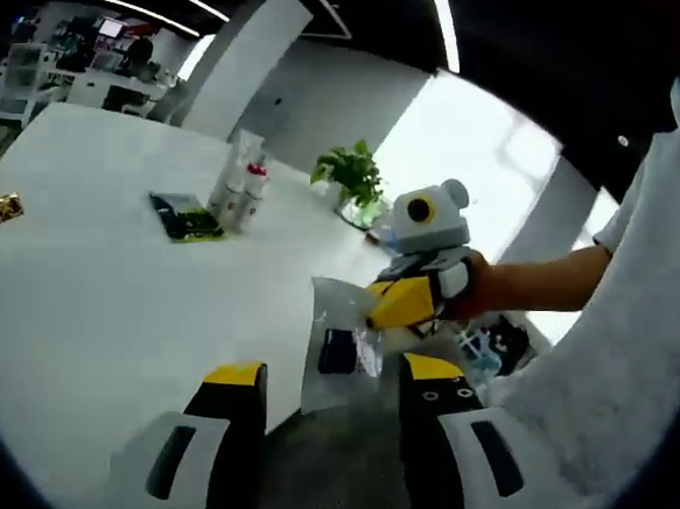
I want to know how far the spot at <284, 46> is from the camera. About 215 centimetres.
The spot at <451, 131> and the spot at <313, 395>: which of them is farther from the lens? My answer is the spot at <451, 131>.
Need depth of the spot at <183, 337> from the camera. Roughly 21 centimetres.
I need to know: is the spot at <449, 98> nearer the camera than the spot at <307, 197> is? no
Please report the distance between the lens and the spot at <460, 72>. Roughly 208 centimetres.
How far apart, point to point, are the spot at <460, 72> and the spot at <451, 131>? I'd say 86 centimetres.
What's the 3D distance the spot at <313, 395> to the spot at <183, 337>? Approximately 19 centimetres.
